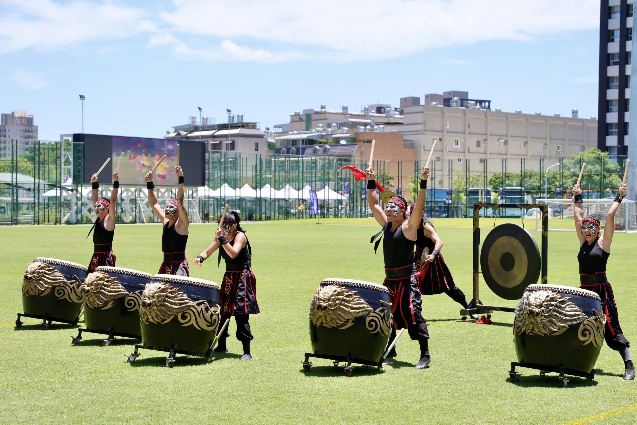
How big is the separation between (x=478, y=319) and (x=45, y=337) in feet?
22.3

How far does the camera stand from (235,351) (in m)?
9.45

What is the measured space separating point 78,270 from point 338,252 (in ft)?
56.9

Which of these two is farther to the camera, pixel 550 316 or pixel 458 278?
pixel 458 278

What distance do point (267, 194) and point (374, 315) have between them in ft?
219

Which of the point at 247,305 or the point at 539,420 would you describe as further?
the point at 247,305

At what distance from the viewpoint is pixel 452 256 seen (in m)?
26.2

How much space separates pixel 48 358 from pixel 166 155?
53.1m

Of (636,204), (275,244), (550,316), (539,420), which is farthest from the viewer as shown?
(636,204)

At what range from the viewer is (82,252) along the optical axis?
1022 inches

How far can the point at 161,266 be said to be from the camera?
1003 cm

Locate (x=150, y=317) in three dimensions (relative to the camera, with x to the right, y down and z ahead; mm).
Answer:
(-1911, 1199, 8312)

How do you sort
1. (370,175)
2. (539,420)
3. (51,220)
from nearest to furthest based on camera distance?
(539,420) < (370,175) < (51,220)

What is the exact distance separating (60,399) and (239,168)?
2815 inches

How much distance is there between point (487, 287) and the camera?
16.9 m

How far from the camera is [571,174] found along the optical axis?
254 ft

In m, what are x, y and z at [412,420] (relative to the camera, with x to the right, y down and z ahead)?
(0.80, 1.78, 6.26)

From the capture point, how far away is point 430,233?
38.5 feet

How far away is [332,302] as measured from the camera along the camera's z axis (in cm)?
795

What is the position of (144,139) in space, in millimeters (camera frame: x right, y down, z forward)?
(-14368, -6003, 60062)

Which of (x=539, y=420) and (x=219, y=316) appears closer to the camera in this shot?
(x=539, y=420)

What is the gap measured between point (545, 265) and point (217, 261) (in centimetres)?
1393

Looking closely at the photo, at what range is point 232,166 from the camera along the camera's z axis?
7719 centimetres
